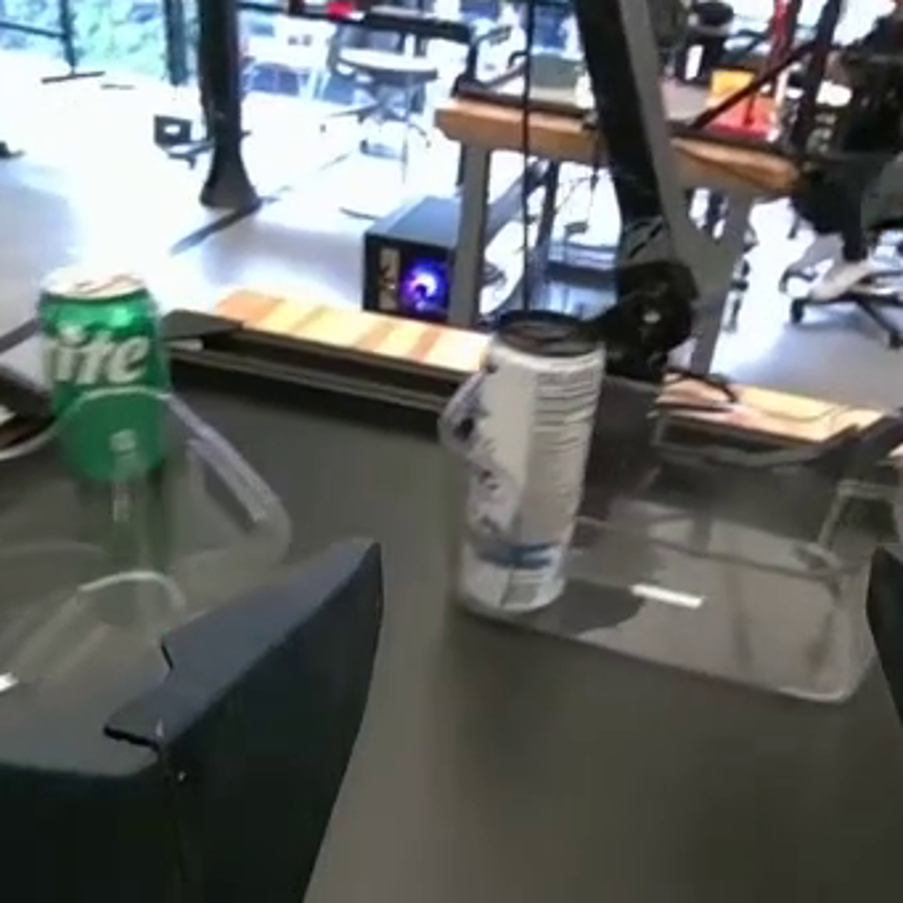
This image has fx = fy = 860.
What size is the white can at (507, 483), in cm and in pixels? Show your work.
True size ≈ 16.2 cm
Edge pixels: (485, 607), (538, 312)
Size in the image = sqrt((538 - 485)^2 + (607 - 312)^2) = 300 px
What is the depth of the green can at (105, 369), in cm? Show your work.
True size ≈ 12.4 cm
Edge pixels: (93, 273), (121, 481)
Size in the image = sqrt((121 - 93)^2 + (481 - 273)^2) = 210 px
Depth = focal length * true size / size in the image = 860 * 12.4 / 210 = 50.8 cm
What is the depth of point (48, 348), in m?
0.48
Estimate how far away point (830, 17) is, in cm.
175.7
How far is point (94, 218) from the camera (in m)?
3.41
